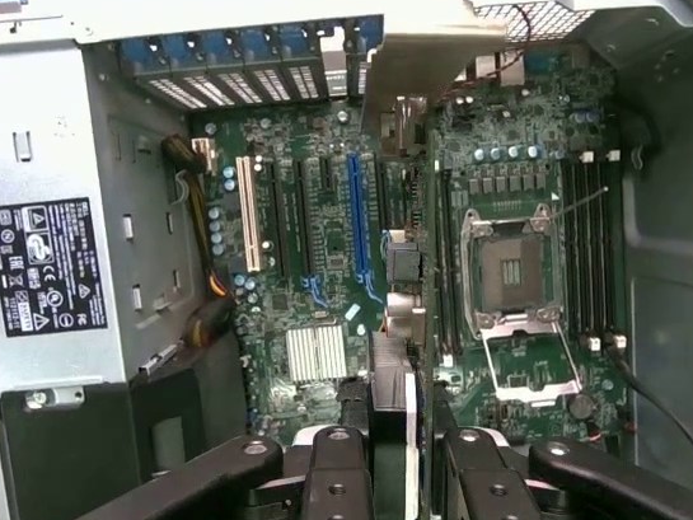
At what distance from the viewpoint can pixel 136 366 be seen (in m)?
0.265

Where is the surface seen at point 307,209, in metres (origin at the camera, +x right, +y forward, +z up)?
(-0.030, 0.382, 0.039)

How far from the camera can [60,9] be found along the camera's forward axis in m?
0.234

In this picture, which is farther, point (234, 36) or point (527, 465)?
point (234, 36)

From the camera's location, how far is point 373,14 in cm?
22.8

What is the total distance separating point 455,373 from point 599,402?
0.120 m

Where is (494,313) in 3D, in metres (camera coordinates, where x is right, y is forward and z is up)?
(0.115, 0.387, -0.042)

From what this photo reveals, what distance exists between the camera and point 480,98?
0.372 m

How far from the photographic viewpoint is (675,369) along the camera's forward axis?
1.094 feet

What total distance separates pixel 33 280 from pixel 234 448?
0.642 ft

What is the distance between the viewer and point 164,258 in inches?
12.47

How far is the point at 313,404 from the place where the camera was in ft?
1.307

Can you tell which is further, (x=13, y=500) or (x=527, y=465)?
(x=13, y=500)

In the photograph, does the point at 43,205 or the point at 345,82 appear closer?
the point at 43,205

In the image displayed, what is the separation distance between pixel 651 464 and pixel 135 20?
1.477 ft

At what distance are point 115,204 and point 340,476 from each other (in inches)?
8.45

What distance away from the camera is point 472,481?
0.290ft

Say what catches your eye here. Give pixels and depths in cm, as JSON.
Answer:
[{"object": "open processor socket", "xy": [511, 271], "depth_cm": 38.5}]
